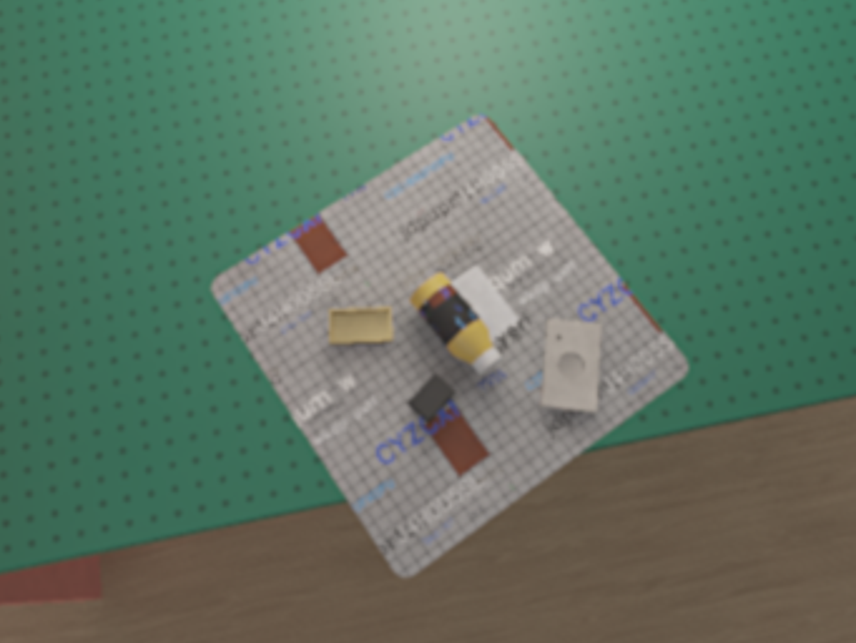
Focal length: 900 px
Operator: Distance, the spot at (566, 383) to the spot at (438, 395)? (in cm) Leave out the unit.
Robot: 14
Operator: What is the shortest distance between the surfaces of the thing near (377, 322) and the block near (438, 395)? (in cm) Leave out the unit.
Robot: 6
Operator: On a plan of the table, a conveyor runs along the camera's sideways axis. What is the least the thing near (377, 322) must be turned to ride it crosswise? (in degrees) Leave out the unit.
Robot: 83
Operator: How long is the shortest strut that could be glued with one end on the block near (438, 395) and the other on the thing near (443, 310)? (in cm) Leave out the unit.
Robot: 3
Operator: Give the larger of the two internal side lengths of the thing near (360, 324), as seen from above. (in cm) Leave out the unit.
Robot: 6
